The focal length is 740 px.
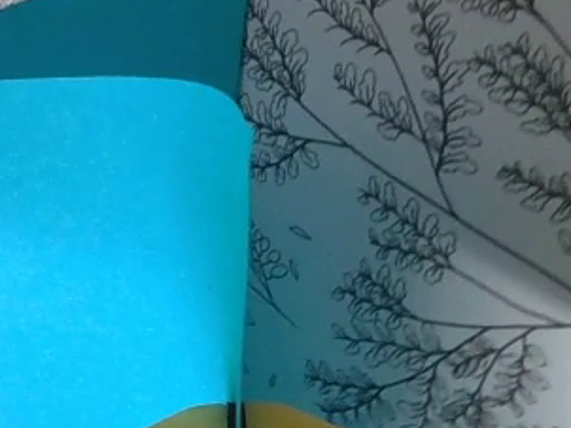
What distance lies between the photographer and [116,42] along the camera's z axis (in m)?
0.093

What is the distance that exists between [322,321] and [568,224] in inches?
2.03

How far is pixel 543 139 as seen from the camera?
0.102 m

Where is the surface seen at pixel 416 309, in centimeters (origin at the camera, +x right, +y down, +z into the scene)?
(2.1, 1.5, 12.5)

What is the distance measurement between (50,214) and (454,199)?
60 mm

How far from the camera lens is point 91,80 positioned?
0.284 feet

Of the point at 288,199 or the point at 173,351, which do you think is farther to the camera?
the point at 288,199

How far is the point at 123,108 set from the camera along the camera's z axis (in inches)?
3.48

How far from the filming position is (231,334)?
0.106 meters

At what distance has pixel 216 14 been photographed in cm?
10.2

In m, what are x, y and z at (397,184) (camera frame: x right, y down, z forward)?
(0.018, -0.005, 0.120)

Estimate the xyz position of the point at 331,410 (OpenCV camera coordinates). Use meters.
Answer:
(0.009, 0.037, 0.146)

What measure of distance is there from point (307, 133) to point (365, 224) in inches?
0.73

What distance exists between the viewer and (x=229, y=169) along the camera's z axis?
0.091 meters

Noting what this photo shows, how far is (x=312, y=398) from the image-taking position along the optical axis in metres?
0.148

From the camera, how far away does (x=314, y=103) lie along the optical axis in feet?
0.413

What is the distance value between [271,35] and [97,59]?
45 millimetres

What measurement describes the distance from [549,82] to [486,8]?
0.043 feet

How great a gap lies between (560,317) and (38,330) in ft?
0.262

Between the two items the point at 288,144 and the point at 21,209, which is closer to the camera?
the point at 21,209

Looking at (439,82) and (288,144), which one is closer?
(439,82)
